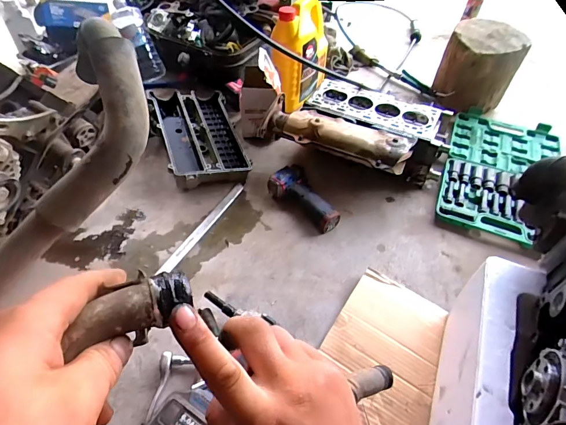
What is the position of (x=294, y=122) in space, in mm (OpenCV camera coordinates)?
(28, -225, 926)

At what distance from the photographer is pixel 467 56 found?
3.623 ft

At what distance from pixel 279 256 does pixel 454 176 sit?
20.97 inches

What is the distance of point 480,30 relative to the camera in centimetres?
116.6

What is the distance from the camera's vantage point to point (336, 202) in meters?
0.958

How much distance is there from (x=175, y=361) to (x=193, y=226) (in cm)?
32.4

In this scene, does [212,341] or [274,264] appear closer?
[212,341]

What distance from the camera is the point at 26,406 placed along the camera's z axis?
5.79 inches

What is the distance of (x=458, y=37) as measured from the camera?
1.136m

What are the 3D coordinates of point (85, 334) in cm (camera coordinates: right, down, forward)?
(-10.8, 6.7, 20.3)

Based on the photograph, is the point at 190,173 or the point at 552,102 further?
the point at 552,102

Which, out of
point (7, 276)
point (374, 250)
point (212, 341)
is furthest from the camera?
point (374, 250)

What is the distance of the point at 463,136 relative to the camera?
3.600 ft

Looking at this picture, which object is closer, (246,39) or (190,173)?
(190,173)

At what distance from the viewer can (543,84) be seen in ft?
4.292

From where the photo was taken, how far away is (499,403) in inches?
19.01

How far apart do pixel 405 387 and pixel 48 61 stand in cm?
127.3

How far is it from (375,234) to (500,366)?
40.9 cm

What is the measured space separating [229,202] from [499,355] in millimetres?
642

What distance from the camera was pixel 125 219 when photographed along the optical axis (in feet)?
2.900

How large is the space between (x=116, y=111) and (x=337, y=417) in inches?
8.81

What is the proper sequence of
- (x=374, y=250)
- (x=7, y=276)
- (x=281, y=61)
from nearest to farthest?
(x=7, y=276) < (x=374, y=250) < (x=281, y=61)

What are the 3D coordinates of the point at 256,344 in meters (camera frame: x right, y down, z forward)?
(-0.017, 0.087, 0.242)
